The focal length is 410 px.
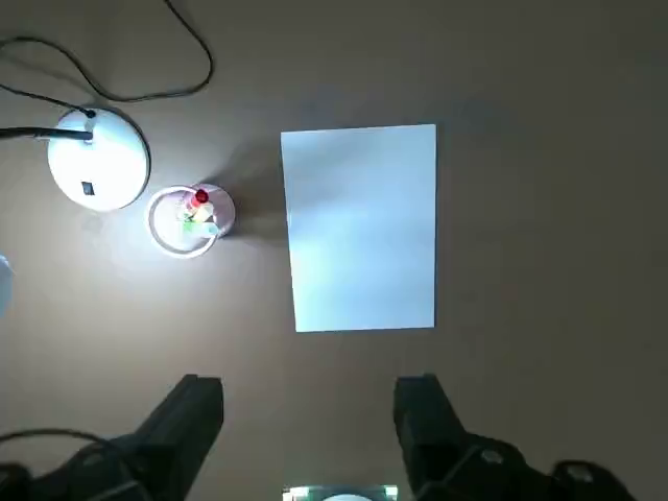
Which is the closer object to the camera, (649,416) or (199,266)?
(199,266)

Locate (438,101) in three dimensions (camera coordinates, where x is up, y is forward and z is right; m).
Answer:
(0.207, 0.544, 0.137)

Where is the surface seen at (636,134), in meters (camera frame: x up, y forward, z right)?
(0.166, 0.550, 0.411)

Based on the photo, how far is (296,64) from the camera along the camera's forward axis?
535mm

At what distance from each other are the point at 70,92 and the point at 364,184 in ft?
1.39

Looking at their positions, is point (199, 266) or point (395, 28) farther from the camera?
point (199, 266)

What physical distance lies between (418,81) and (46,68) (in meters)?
0.50

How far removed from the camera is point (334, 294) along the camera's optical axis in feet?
2.00

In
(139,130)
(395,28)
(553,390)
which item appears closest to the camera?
(395,28)

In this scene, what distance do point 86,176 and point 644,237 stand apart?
0.80 metres

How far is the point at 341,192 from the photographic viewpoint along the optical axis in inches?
22.59

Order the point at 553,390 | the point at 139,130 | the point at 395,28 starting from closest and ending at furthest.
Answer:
the point at 395,28
the point at 139,130
the point at 553,390

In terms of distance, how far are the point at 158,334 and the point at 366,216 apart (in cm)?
37.4

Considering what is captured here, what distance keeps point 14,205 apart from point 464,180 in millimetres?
653

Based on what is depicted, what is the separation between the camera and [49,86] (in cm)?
54.5

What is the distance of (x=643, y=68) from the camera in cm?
53.0

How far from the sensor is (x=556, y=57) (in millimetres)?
529

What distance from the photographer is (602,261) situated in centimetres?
59.4

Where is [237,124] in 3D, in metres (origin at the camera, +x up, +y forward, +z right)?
(0.179, 0.554, -0.137)

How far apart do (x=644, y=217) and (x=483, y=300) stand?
0.26m

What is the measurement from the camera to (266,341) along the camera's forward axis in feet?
2.07

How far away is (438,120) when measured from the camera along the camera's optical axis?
0.55 meters

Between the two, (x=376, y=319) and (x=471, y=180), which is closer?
(x=471, y=180)
